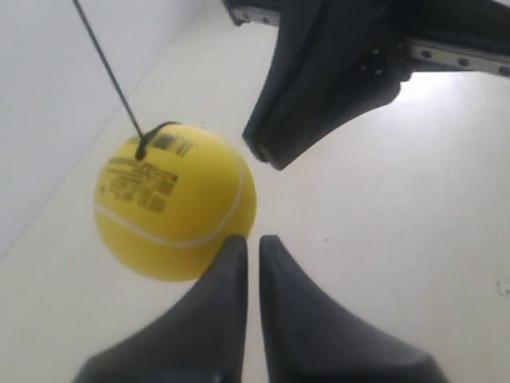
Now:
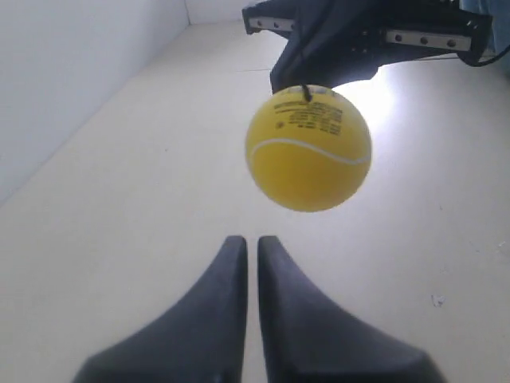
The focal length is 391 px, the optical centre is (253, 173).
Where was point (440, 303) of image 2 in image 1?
[507, 292]
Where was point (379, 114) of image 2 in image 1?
hidden
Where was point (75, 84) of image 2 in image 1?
[111, 63]
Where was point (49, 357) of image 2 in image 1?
[91, 348]
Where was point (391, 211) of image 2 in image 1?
[449, 178]
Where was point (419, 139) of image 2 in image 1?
[489, 83]
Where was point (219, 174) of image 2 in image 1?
hidden
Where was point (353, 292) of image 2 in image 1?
[398, 280]
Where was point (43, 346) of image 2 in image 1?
[87, 337]
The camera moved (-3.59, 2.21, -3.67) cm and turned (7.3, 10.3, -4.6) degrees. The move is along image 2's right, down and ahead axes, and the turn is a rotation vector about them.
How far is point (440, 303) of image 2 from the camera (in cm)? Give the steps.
In image 1: (507, 292)
Lens distortion: small
With the camera's turn undone = (507, 292) rotated by (-7.3, -10.3, 4.6) degrees = (415, 352)
Shift in y = 352 - 303 = 49 px
Pixels from centre = 352 - 173 = 179 px
Depth = (focal length · move down - pixels from centre · move ahead) / shift = (391 · 2.21 - 179 · (-3.67)) / 49 = (864.11 - (-656.93)) / 49 = 1521.04 / 49 = 31.0 cm
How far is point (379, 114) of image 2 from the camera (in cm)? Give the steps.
In image 1: hidden, so can't triangulate
Depth ≈ 55.4 cm
